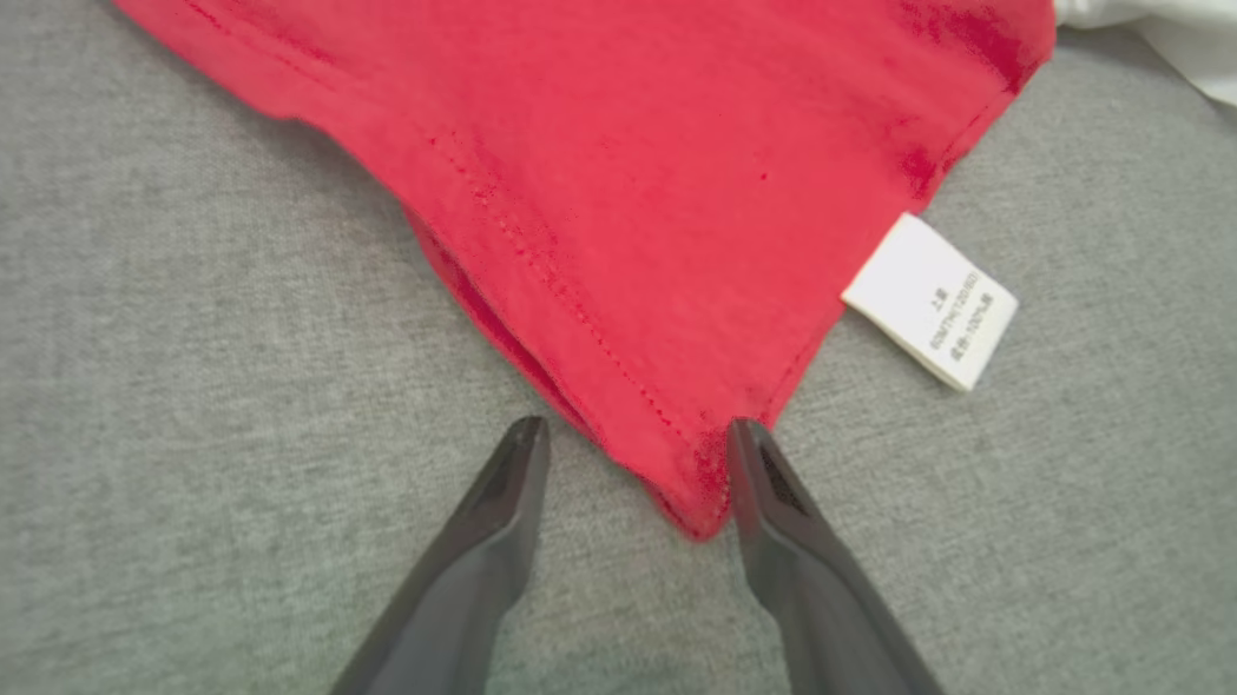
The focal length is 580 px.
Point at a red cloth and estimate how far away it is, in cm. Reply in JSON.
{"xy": [653, 160], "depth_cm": 12.0}
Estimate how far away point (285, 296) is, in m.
0.096
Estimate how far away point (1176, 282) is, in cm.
15.1
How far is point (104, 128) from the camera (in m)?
0.101
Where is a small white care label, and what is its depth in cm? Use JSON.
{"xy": [927, 296], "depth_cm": 11.8}
